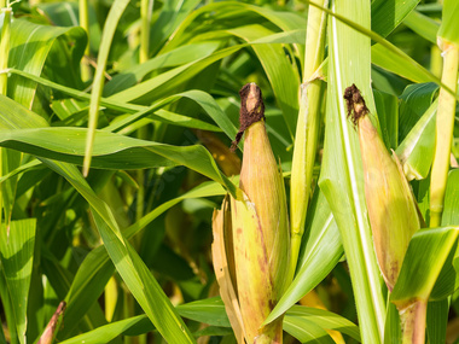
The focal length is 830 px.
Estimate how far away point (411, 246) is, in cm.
81.8
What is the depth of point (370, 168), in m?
0.845
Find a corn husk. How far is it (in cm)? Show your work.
Pixel: (383, 194)
Edges: (356, 88), (393, 286)
Apparent size = sqrt((393 - 356)^2 + (286 - 88)^2) = 201 px
Physical size: about 20.5 cm
Depth = focal length * physical size / apparent size = 830 * 20.5 / 201 = 84.7 cm
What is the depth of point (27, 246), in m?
1.104
